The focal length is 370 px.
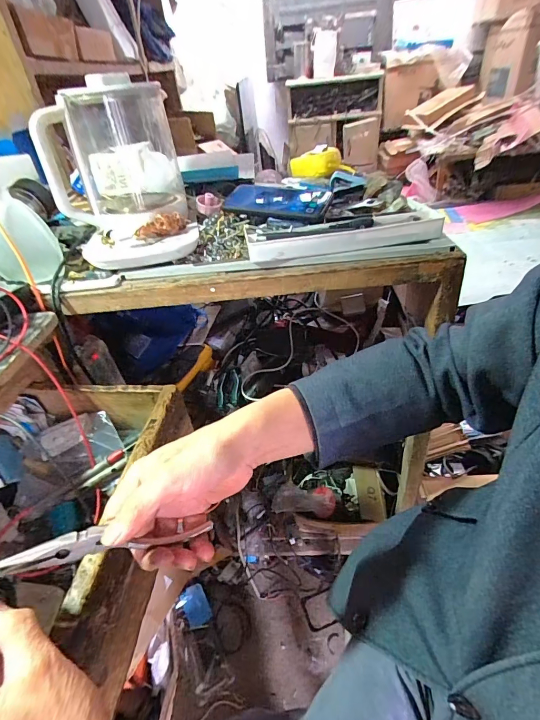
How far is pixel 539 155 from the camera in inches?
77.05

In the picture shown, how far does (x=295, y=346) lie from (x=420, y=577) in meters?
0.518

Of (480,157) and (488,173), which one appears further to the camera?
(488,173)

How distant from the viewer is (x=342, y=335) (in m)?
0.796

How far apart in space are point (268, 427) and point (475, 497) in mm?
279

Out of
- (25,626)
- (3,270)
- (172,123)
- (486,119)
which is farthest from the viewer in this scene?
(486,119)

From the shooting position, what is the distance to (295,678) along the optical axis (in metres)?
0.827

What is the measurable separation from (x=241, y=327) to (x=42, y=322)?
515 mm

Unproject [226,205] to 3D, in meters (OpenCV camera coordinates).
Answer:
(-0.072, -0.252, 0.607)

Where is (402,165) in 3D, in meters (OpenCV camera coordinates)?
(0.890, -1.308, 2.508)

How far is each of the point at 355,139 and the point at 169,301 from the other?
8.274 feet

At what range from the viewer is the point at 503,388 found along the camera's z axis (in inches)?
12.57

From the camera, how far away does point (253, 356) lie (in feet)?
2.838

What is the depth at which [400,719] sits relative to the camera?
330 millimetres

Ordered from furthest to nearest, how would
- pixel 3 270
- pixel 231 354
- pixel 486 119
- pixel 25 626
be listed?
1. pixel 486 119
2. pixel 231 354
3. pixel 3 270
4. pixel 25 626

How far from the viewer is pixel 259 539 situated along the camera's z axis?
0.988m

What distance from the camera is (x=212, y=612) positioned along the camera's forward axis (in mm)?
939

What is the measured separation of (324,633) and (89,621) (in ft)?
2.481

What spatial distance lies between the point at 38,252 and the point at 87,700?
0.519 metres

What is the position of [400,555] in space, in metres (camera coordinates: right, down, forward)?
(0.157, 0.236, 0.450)

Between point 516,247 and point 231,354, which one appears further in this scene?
point 516,247

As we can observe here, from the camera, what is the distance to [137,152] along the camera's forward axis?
0.627 m

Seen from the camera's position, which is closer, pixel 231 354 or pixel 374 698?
pixel 374 698
